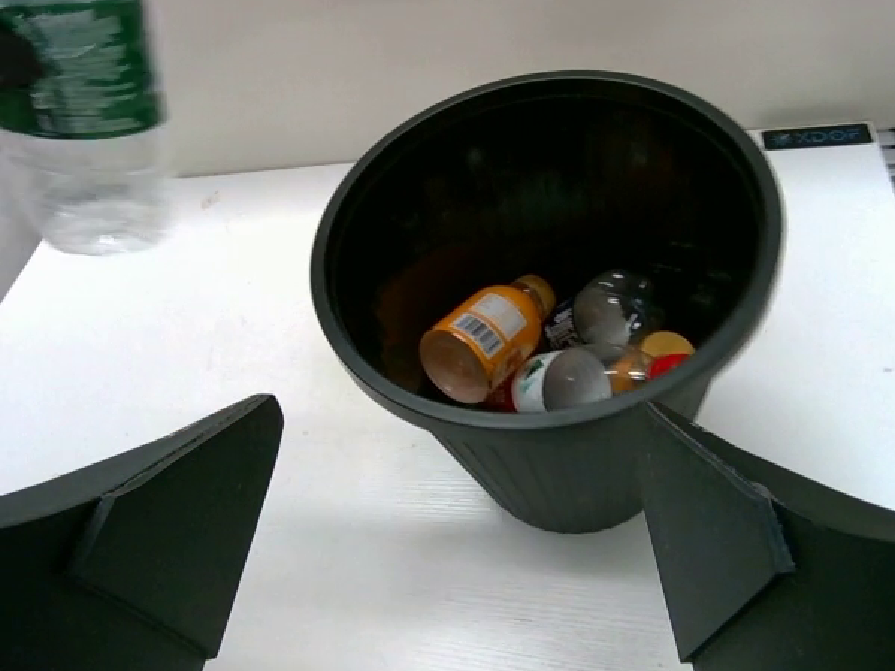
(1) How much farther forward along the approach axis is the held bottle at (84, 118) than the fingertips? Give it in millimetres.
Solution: Around 135 mm forward.
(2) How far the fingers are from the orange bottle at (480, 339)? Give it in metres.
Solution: About 0.253 m from the orange bottle at (480, 339).
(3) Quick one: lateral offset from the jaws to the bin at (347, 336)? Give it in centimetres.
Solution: My estimate is 6.0 cm to the left.
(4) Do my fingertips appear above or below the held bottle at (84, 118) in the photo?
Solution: In the photo, the fingertips are below the held bottle at (84, 118).
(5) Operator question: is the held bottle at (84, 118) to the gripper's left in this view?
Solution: yes
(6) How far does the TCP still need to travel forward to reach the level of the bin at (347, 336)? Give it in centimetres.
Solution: Looks like 10.7 cm.
